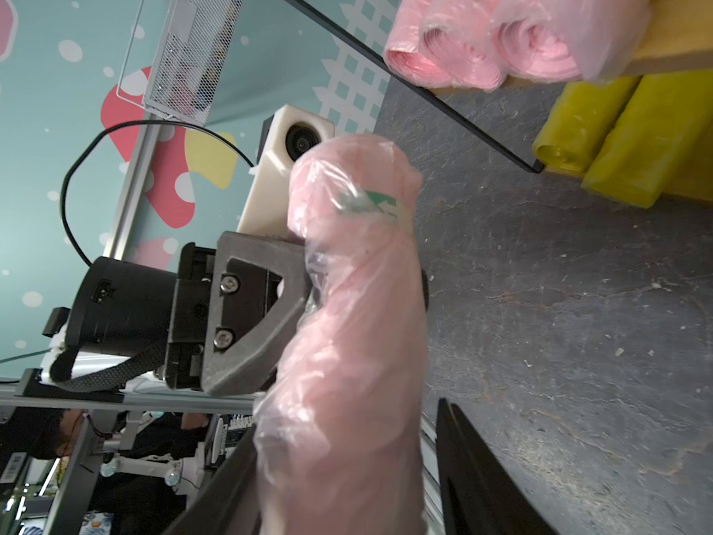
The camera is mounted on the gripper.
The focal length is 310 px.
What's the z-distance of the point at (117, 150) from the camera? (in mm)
Approximately 563 mm.
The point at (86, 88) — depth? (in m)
I'd say 0.526 m.
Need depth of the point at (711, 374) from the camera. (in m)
I'd say 0.206 m.
